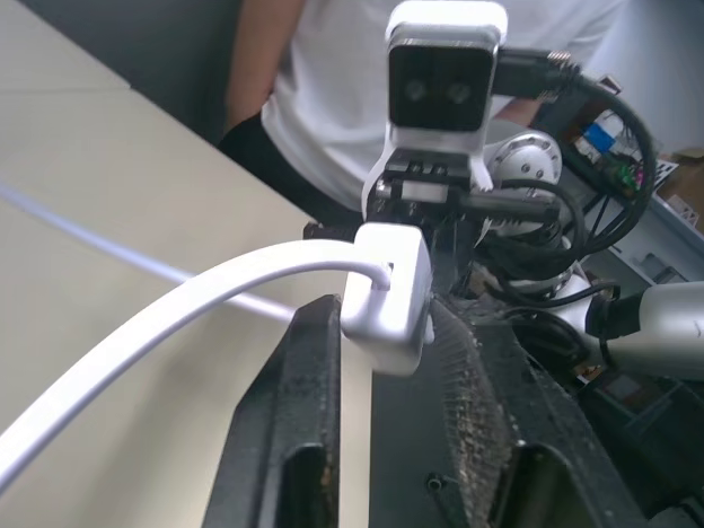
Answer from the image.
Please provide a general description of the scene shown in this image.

A dark two-fingered gripper holds a white, block-shaped object with a thick cable attached to it, above a pale tabletop. Another robotic arm with black cables is visible beyond it, and a person stands at the edge of the table. Assorted items are visible in the background on the right.

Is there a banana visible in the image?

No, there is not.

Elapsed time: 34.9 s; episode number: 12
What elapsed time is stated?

34.9 s

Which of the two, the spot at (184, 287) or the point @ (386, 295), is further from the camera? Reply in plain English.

The point @ (386, 295).

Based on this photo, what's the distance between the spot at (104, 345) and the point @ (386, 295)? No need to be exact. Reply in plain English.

Best guess: 6 cm.

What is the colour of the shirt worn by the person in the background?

The shirt is white.

